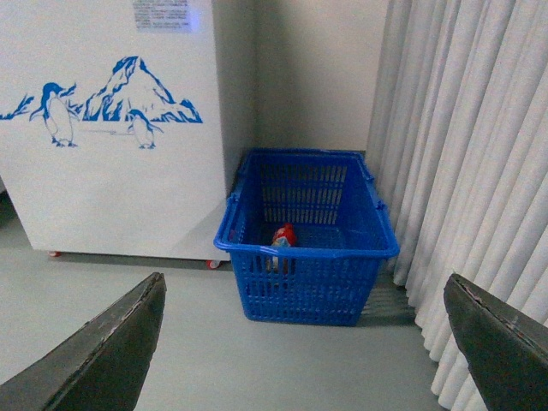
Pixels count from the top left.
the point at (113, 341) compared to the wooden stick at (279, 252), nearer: No wooden stick in view
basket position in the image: (300, 292)
